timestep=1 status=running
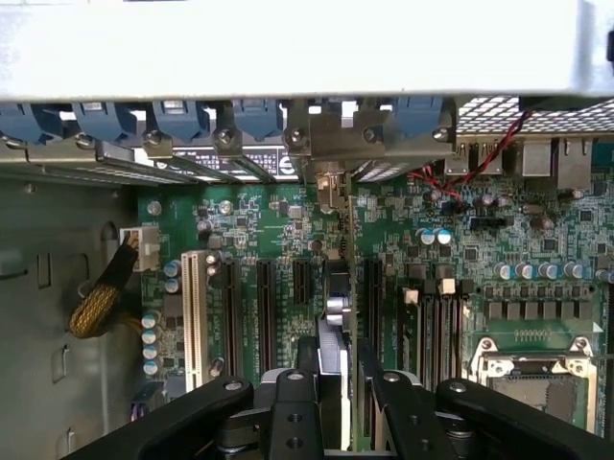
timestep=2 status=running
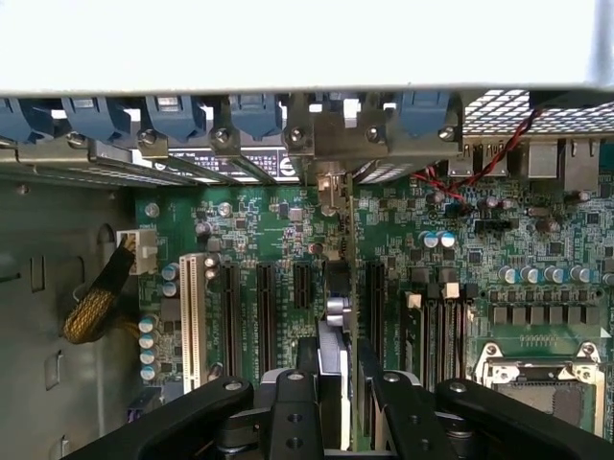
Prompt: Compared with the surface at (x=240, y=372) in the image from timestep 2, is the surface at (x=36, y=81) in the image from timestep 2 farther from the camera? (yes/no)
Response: No.

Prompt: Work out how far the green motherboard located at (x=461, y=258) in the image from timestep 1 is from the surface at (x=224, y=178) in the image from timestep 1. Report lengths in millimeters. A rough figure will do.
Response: Roughly 141 mm.

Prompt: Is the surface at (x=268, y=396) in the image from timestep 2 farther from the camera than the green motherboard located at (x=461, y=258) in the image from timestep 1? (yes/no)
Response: No.

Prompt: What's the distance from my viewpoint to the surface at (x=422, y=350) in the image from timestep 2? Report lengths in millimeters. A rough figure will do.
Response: Roughly 214 mm.

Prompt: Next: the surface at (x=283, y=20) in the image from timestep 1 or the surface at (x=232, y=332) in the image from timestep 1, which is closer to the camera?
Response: The surface at (x=283, y=20) in the image from timestep 1.

